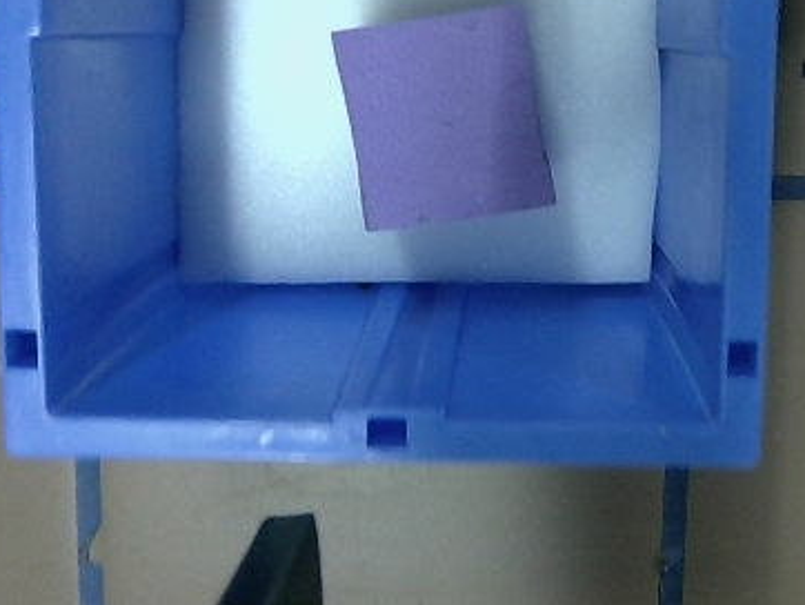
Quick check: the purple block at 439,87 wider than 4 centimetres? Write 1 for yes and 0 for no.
1
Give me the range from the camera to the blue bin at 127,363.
30.7 centimetres.
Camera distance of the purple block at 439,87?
31.2 centimetres.
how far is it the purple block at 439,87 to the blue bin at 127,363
12.4 centimetres.
